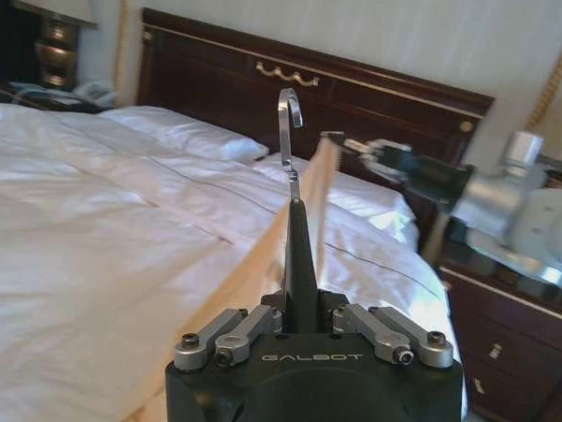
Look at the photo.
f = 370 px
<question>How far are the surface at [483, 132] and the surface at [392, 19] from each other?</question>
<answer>67.6 centimetres</answer>
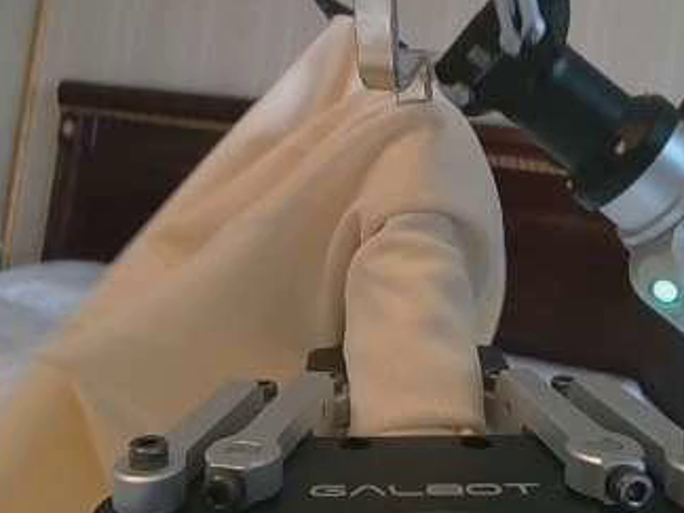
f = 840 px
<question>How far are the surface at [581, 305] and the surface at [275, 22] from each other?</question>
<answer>109.8 centimetres</answer>
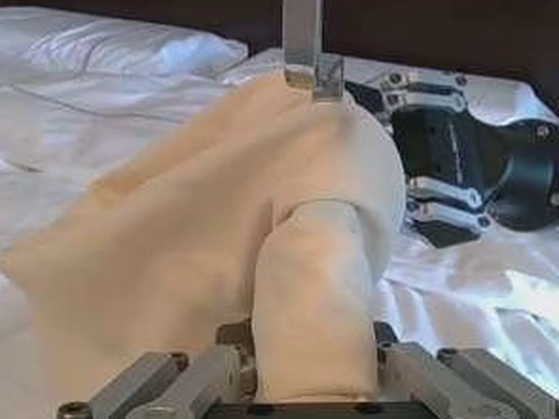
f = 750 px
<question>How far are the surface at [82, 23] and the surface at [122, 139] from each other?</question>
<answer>103.5 centimetres</answer>
